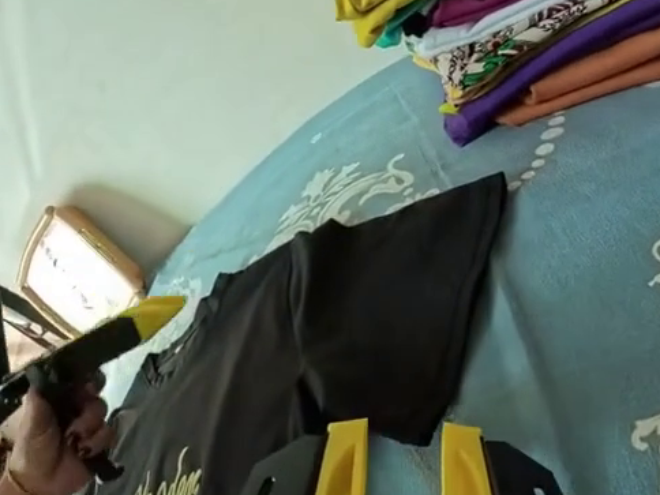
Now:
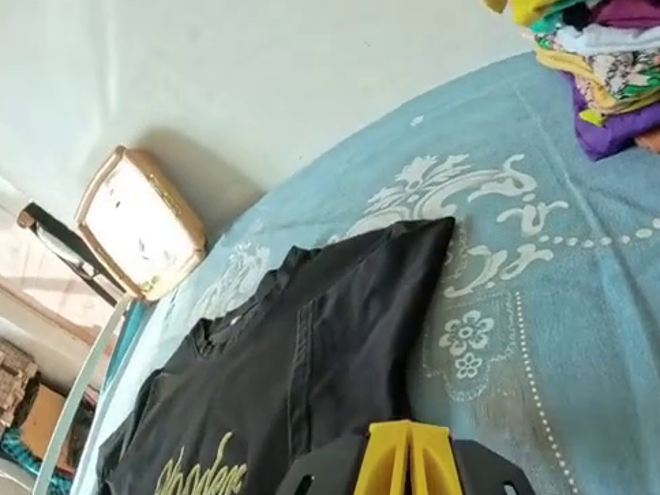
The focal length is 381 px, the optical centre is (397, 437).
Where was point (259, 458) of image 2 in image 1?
[210, 461]
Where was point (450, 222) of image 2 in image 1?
[347, 227]
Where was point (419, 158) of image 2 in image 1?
[319, 173]
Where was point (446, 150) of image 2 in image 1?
[341, 161]
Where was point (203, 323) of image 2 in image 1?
[151, 358]
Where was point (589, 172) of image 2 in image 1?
[457, 157]
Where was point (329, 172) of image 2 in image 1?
[245, 199]
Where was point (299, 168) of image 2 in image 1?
[220, 199]
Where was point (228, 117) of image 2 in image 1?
[147, 162]
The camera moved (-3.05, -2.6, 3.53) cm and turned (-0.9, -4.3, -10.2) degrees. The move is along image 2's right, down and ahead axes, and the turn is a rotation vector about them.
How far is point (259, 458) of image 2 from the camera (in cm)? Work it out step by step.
In image 1: (210, 461)
Lens distortion: too large to triangulate
Depth by eye ≈ 27.2 cm
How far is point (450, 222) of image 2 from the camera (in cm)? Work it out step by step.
In image 1: (347, 227)
Lens distortion: too large to triangulate
Depth by eye ≈ 26.3 cm
